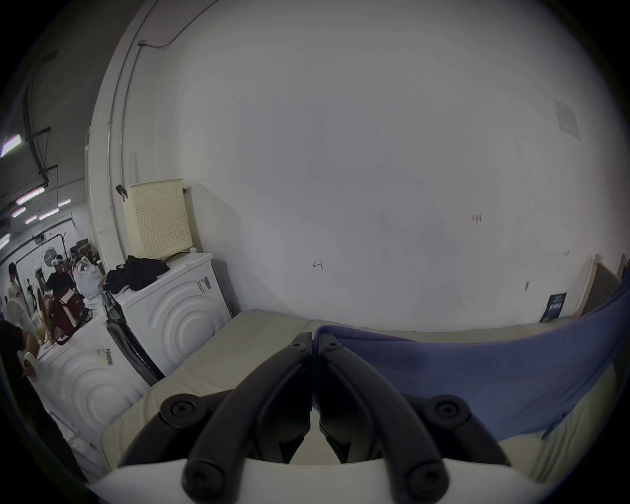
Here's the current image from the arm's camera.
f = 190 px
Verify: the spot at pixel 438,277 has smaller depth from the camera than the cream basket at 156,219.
Yep

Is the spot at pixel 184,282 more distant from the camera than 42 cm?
Yep

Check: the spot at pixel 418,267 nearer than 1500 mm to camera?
Yep

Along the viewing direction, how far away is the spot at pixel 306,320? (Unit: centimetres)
86.9 cm

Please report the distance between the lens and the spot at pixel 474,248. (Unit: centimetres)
53.0 cm

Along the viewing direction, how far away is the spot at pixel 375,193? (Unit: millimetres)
627 mm

